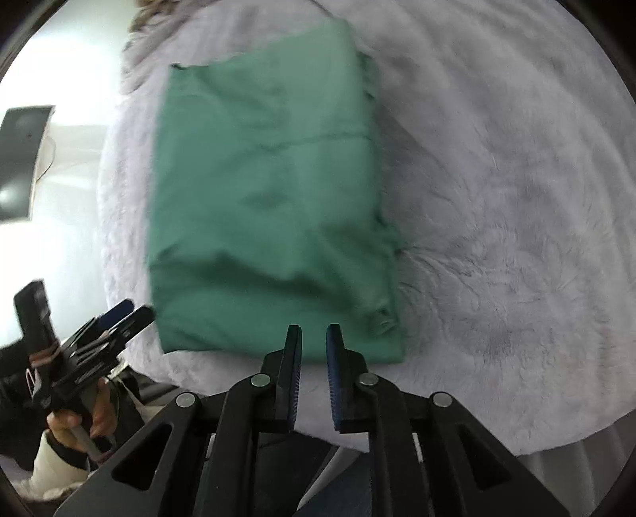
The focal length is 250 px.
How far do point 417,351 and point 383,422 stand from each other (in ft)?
0.295

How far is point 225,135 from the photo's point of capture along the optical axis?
153 mm

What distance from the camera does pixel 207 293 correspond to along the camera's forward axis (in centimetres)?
16.7

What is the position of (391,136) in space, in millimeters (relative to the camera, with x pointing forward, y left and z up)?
(131, -48, 82)

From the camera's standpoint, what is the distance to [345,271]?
129mm

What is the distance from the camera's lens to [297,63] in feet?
0.411

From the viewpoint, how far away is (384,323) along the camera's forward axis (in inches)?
5.00

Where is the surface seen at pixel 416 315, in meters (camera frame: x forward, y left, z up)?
(0.132, -0.060, -0.027)

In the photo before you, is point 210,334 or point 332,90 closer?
point 332,90

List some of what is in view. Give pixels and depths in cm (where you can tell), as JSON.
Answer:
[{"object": "green garment", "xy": [270, 207], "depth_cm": 14.4}, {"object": "pale lilac fleece blanket", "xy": [496, 198], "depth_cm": 10.5}, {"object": "dark screen", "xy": [24, 158]}]

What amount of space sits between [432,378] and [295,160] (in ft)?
0.511

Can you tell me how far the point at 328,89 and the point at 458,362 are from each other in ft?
0.597

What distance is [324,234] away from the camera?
0.129m

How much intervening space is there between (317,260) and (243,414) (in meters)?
0.093

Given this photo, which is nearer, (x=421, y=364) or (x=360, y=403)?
(x=360, y=403)

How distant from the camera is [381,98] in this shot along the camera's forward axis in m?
0.129

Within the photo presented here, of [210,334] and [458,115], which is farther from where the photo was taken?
[210,334]

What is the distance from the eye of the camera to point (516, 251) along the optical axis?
101 millimetres
